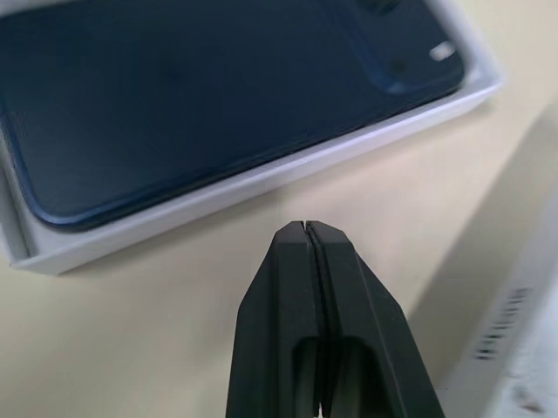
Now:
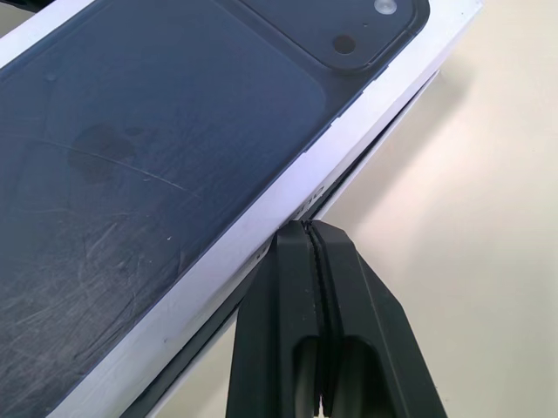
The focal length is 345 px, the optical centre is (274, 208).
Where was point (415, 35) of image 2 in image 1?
moved
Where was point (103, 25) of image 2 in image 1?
out of view
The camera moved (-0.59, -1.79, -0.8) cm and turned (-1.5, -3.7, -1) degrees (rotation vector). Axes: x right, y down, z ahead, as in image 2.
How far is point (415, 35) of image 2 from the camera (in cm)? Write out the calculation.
In image 1: it moved, so can't triangulate
Estimated depth ≈ 10.3 cm
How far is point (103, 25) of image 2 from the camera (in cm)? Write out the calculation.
In image 1: out of view, so can't triangulate
Estimated depth ≈ 10.2 cm
